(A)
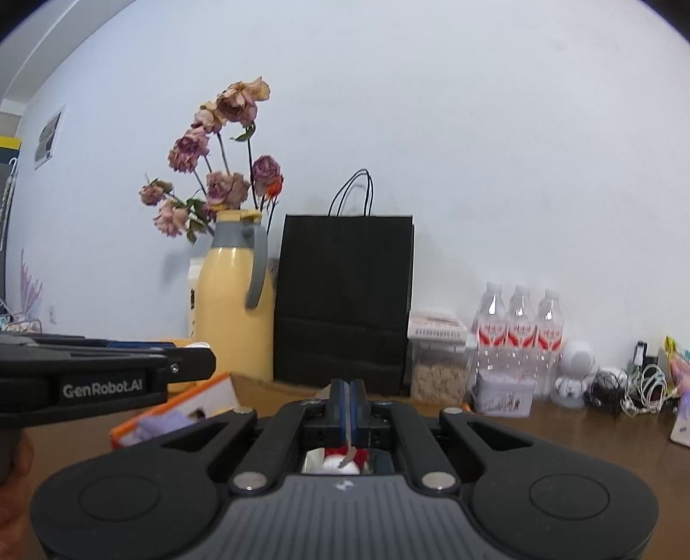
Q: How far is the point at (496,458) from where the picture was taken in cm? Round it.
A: It's 6 cm away.
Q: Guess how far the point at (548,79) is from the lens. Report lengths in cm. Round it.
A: I'd say 49 cm.
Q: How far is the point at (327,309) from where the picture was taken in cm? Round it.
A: Looks like 59 cm.
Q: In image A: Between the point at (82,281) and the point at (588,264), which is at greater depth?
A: the point at (82,281)
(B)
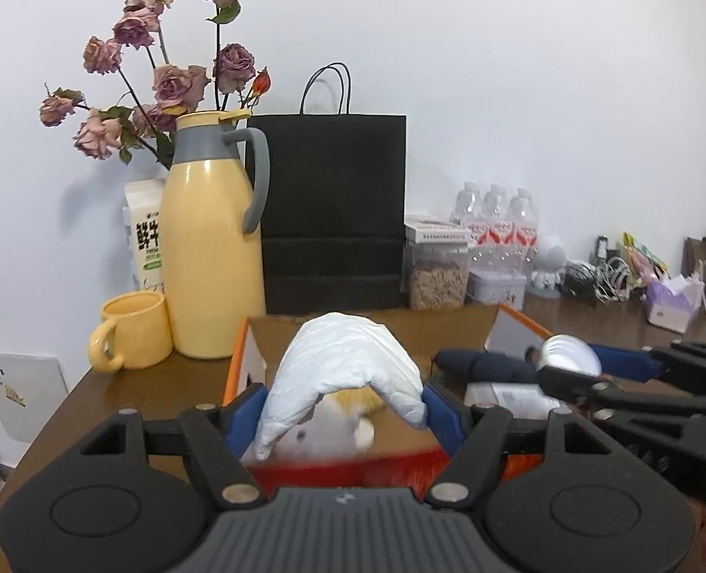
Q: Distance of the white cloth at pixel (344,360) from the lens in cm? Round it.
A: Estimated at 14 cm.
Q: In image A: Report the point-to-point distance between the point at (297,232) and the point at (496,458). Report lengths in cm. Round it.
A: Around 58 cm, point to point.
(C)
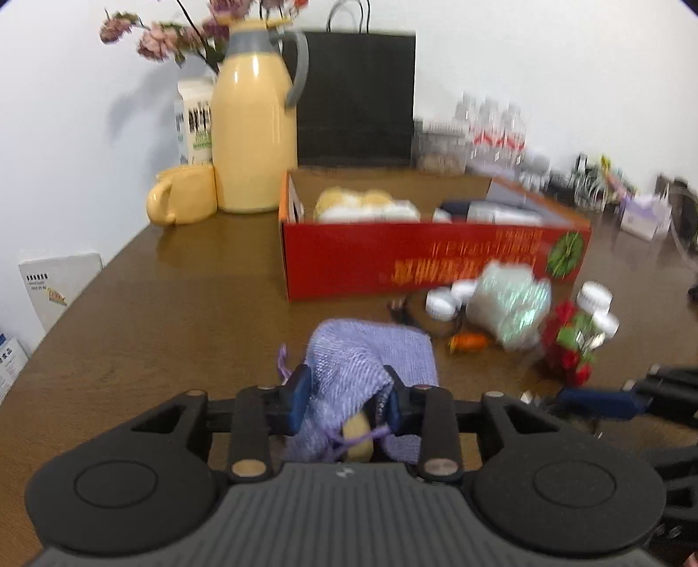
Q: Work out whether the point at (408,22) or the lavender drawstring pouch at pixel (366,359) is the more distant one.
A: The point at (408,22) is the farther one.
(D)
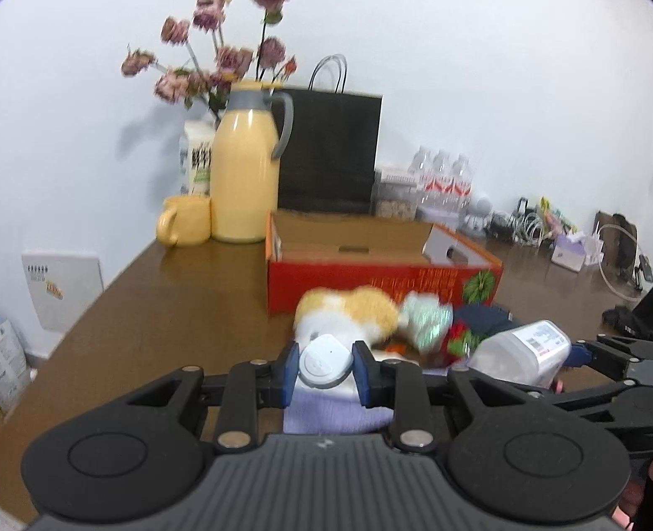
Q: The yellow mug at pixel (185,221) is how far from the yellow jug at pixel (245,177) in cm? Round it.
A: approx 14 cm
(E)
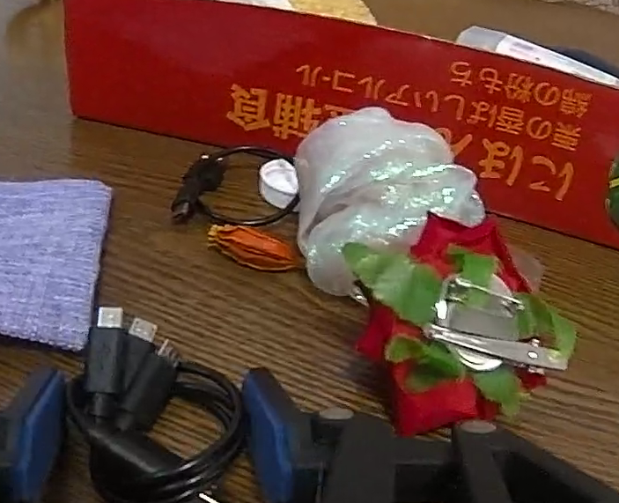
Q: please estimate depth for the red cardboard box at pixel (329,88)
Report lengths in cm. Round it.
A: Roughly 27 cm from the viewpoint.
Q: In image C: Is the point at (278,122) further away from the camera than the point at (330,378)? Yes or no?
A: Yes
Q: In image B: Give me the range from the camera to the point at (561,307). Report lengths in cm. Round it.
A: It's about 64 cm away.
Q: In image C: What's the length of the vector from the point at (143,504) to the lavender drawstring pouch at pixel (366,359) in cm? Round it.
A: Estimated: 11 cm.
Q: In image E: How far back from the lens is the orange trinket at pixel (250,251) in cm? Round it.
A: 22 cm, roughly.
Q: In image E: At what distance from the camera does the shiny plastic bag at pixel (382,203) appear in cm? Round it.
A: The shiny plastic bag at pixel (382,203) sits about 20 cm away.
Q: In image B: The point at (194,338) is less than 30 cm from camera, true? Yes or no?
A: No
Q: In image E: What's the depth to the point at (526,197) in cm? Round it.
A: It's about 27 cm away.
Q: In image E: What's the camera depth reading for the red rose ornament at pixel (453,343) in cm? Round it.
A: Close to 17 cm.
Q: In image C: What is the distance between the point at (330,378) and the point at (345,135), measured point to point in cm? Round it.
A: About 55 cm.
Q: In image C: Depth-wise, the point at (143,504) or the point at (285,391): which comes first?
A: The point at (143,504).
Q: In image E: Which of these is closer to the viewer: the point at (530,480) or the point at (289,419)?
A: I'd say the point at (530,480).
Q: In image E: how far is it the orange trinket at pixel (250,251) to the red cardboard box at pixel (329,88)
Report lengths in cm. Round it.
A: Around 9 cm, point to point.
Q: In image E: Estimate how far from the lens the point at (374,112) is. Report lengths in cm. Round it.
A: Approximately 22 cm.
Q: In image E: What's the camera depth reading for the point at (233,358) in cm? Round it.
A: Around 19 cm.
